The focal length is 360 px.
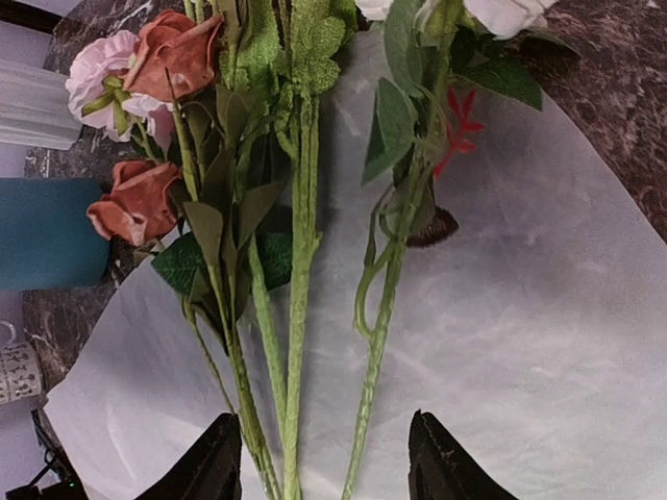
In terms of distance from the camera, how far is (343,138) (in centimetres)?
17.0

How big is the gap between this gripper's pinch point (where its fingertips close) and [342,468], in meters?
0.108

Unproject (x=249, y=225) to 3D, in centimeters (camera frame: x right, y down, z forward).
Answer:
(-3.1, -1.0, 14.5)

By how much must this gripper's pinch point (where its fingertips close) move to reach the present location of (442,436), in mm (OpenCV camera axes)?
(28, -7, -18)

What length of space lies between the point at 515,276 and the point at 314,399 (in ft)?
0.392

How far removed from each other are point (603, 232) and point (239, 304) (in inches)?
6.49

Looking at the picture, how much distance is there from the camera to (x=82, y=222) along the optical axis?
0.237m

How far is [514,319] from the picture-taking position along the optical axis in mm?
136

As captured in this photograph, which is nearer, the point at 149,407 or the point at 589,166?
the point at 589,166

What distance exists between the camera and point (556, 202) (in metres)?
0.127

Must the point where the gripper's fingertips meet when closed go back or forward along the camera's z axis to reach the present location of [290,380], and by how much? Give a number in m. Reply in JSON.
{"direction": "forward", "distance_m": 0.074}

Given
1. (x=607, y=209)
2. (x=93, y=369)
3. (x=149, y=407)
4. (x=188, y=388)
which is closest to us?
(x=607, y=209)

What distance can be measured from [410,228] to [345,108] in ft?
0.265

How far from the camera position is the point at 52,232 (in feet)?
0.706

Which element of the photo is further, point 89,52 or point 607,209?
point 89,52

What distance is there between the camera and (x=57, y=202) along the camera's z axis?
22.2 cm

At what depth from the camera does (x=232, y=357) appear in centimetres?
16.1

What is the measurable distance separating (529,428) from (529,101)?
138 millimetres

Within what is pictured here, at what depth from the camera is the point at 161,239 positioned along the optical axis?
0.513 feet

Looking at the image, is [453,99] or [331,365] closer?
[453,99]

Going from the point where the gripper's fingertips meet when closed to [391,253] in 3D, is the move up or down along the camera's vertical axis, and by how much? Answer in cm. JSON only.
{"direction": "up", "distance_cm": 5.1}

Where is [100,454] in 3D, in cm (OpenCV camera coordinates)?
(-23.7, 21.7, 28.5)

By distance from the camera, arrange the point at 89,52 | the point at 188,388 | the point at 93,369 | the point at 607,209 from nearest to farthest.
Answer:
1. the point at 607,209
2. the point at 89,52
3. the point at 188,388
4. the point at 93,369

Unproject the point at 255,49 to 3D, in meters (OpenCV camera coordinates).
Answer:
(-0.028, -0.083, 0.130)

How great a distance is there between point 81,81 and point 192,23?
11.1cm

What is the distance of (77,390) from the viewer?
0.295 meters

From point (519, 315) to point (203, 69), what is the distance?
16.7 cm
